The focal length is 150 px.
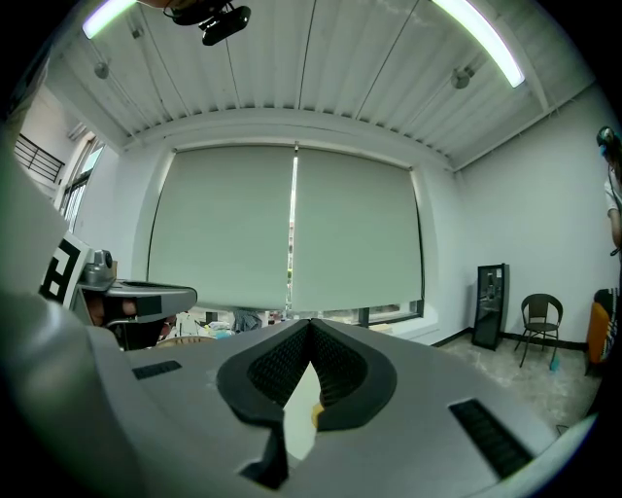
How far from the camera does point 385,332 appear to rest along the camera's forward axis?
1264mm

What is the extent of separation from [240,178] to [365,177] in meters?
1.474

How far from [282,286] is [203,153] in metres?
1.898

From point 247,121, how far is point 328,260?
1.831 metres

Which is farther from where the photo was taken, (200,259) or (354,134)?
(354,134)

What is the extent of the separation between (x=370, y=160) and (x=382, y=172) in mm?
230

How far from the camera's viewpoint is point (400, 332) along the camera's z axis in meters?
1.254

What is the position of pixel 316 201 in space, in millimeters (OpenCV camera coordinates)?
(97, -480, 1504)

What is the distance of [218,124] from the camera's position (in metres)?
1.277

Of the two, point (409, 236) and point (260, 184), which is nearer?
point (260, 184)

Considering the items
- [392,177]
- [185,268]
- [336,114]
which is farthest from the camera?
[392,177]

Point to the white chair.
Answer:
(294, 414)

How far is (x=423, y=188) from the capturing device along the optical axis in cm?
159.6

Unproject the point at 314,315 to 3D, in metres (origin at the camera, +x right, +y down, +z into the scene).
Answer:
(0.092, 0.870, 1.750)

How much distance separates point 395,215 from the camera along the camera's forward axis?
1.631 meters

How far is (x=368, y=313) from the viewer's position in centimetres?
146.0

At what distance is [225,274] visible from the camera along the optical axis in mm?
1277

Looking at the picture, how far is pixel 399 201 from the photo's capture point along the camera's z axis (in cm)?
167.0
